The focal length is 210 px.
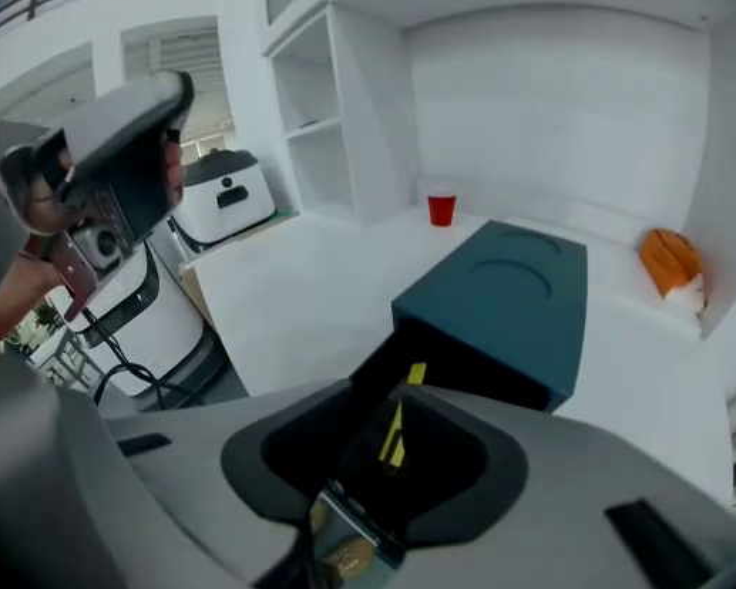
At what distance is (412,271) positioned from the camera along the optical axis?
1.080ft

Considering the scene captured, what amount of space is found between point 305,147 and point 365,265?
450mm

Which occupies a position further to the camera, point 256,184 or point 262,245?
point 256,184

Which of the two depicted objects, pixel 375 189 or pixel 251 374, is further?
pixel 375 189

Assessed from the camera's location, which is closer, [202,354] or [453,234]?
[453,234]

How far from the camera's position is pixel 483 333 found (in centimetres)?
14.2

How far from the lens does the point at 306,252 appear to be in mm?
437

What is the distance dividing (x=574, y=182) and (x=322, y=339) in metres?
0.541

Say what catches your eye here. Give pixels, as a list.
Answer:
- knife [396,431]

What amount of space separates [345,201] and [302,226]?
0.605 feet

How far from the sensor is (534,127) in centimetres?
27.8

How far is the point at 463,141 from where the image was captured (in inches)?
15.71

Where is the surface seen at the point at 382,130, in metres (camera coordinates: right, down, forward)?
(0.026, -0.361, 0.392)

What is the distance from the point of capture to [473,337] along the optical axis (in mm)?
141

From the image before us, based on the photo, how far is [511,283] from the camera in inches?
6.81

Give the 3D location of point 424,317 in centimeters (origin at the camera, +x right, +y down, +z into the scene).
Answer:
(4.5, 1.9, 16.5)

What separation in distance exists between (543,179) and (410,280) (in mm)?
374

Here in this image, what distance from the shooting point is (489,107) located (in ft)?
1.024
